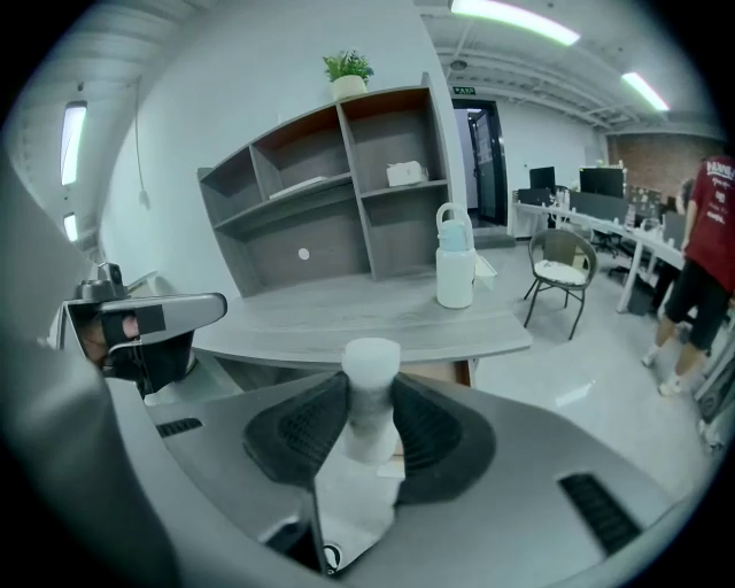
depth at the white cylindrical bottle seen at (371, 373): 4.0 inches
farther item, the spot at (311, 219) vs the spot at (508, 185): the spot at (508, 185)
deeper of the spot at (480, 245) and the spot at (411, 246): the spot at (480, 245)
